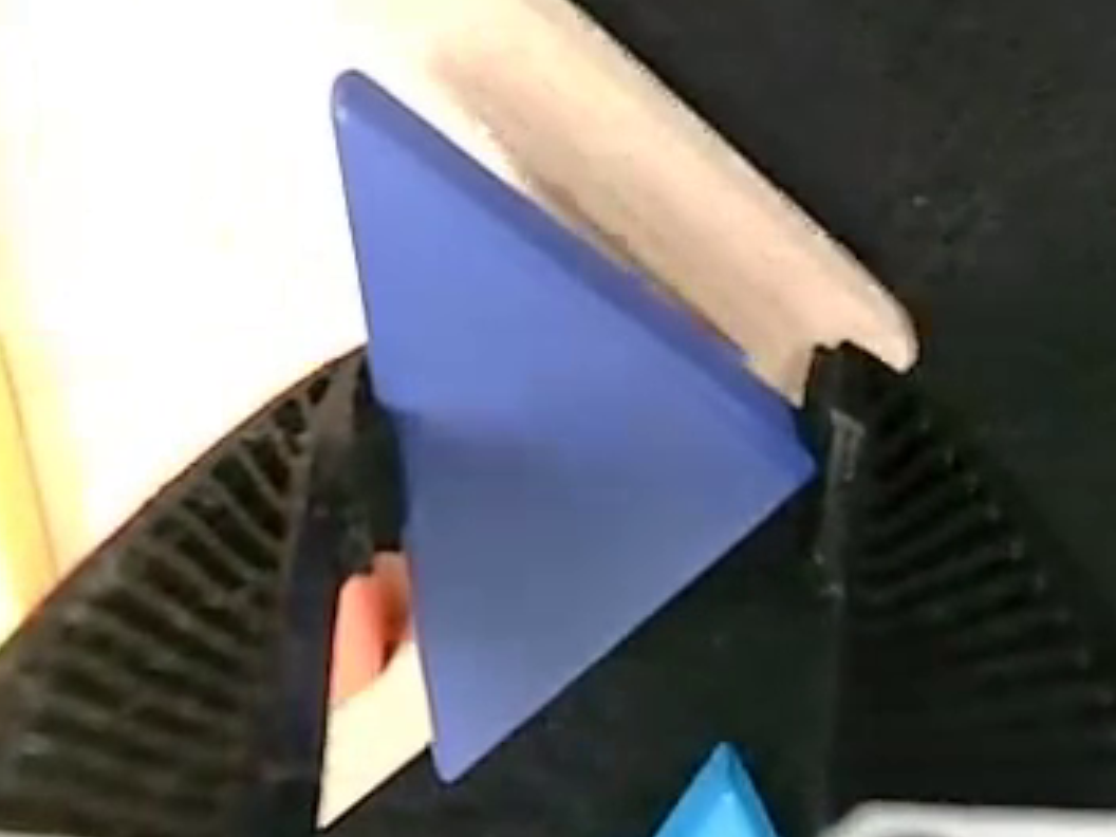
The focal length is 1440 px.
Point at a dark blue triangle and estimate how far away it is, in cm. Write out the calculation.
Pixel: (546, 454)
Edge pixels: (395, 427), (745, 368)
Apparent size = √((745 - 395)² + (427 - 368)²) = 355 px
Physical size ≈ 3.1 cm
Distance = focal length · physical size / apparent size = 1440 · 3.1 / 355 = 12.6 cm
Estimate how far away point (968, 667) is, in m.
0.092
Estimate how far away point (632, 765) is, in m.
0.170
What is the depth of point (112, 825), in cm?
8.1
